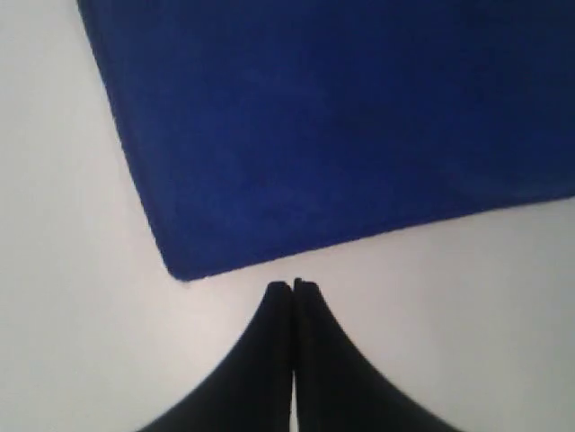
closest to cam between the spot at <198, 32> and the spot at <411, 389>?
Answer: The spot at <198, 32>
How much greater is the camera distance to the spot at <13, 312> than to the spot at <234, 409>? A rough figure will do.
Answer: 16 cm
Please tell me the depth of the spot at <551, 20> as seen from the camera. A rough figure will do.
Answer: 18 cm
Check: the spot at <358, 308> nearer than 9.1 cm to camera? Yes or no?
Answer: No
